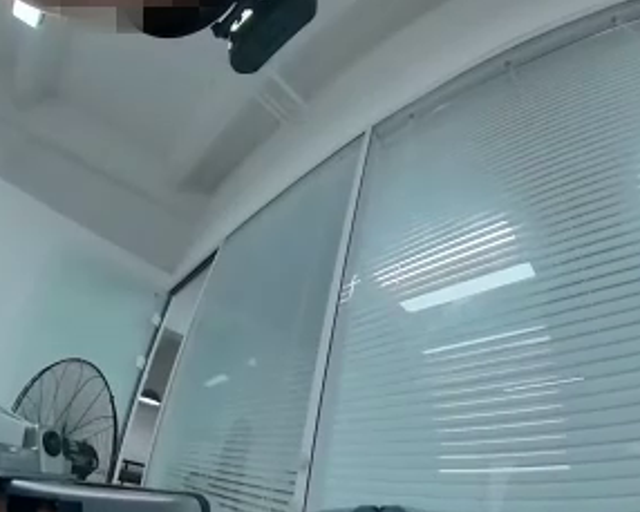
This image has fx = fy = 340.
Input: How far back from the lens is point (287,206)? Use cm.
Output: 146.3
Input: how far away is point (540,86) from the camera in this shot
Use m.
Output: 0.787
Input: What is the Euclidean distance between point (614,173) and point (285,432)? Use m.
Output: 0.861
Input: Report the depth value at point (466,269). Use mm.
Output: 613
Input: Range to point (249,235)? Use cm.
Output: 162.3
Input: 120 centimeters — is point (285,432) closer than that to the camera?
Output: yes
